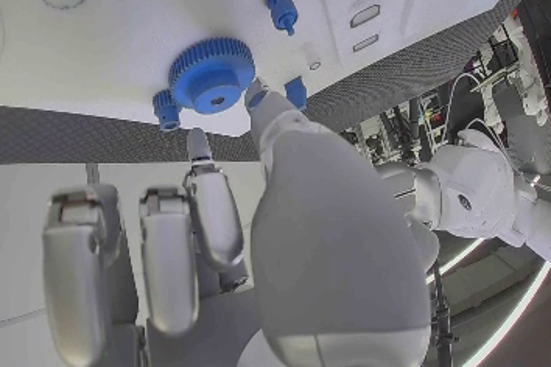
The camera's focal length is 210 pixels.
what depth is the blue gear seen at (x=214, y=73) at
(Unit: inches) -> I'd say 5.1 inches.
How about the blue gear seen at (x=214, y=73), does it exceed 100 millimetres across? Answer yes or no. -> No.
